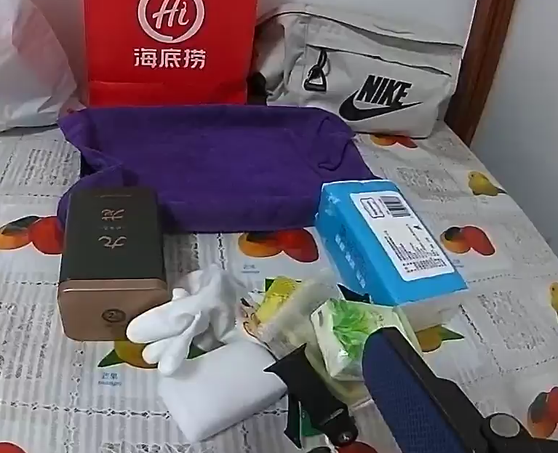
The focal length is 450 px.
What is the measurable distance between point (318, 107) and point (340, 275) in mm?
296

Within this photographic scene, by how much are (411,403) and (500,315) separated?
0.414 m

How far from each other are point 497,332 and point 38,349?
1.420 ft

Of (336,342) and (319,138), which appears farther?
(319,138)

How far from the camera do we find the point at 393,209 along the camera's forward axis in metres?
0.441

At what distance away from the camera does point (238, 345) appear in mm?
304

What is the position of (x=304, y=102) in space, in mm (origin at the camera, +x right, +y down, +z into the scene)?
(41, -178, 637)

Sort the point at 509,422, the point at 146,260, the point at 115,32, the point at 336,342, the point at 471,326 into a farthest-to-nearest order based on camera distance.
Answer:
the point at 115,32, the point at 471,326, the point at 146,260, the point at 336,342, the point at 509,422

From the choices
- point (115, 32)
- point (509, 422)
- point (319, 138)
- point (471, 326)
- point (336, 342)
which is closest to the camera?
point (509, 422)

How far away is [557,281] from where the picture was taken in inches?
20.14

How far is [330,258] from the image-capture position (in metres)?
0.457

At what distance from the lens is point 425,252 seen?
0.402 m

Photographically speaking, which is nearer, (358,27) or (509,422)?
(509,422)

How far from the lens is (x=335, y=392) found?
29.8 cm

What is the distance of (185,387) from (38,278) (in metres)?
0.175

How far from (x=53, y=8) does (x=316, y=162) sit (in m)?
0.456

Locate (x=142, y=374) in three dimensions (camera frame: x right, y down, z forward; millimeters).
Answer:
(-98, 113, 312)

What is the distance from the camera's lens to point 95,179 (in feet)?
1.373

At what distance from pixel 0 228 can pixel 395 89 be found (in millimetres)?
571

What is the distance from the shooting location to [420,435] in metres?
0.085

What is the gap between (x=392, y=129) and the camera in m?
0.692

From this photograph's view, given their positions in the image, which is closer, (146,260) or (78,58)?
(146,260)

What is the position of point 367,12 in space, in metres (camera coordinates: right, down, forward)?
(0.173, -0.369, 0.719)
